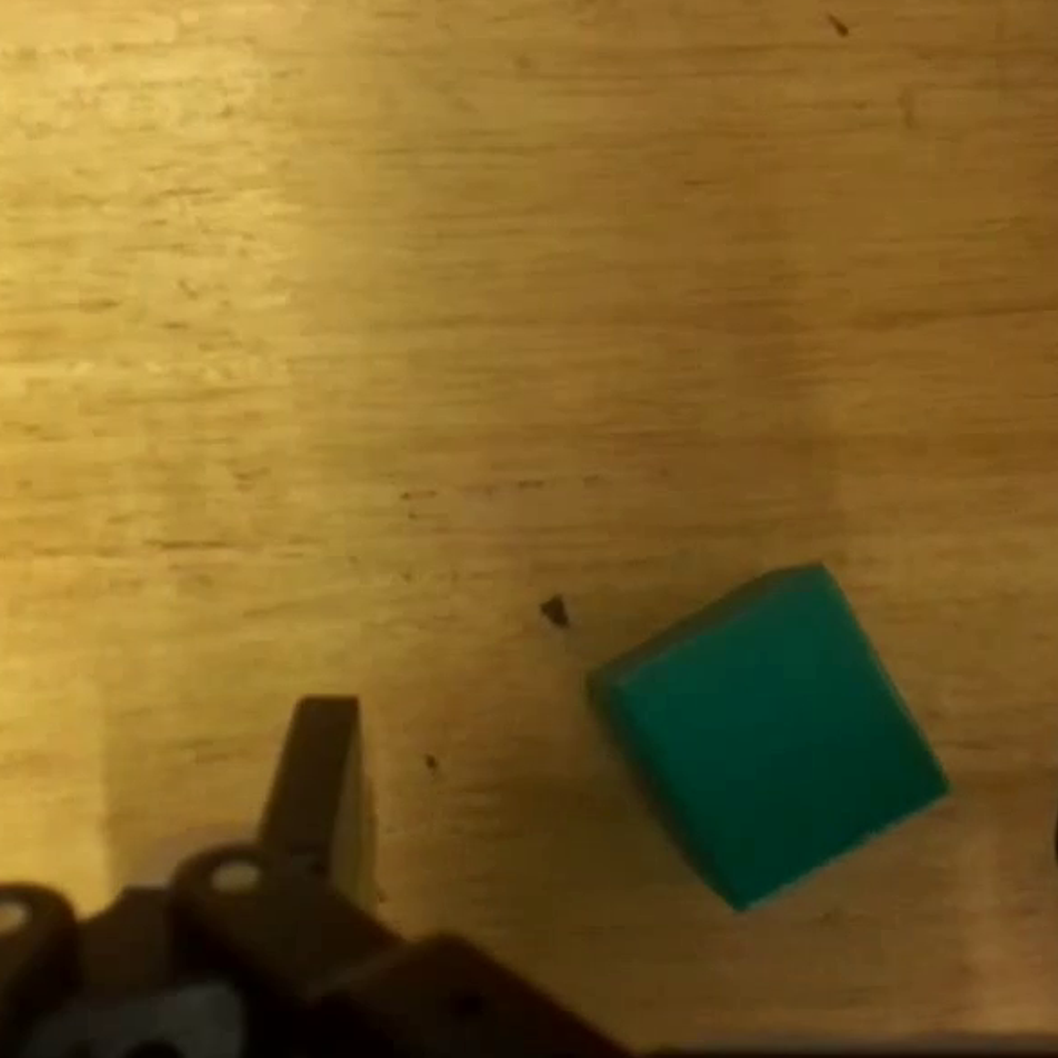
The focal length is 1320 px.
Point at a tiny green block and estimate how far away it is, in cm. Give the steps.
Position in the image: (750, 705)
Opposite edges: (699, 613), (837, 854)
Apparent span = √((837 - 699)² + (854 - 613)²) = 278 px
Real span ≈ 3.5 cm
Distance = focal length × real span / apparent span = 1320 × 3.5 / 278 = 16.6 cm
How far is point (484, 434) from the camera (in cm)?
19.1
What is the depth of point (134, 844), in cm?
18.7
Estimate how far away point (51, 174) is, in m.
0.188
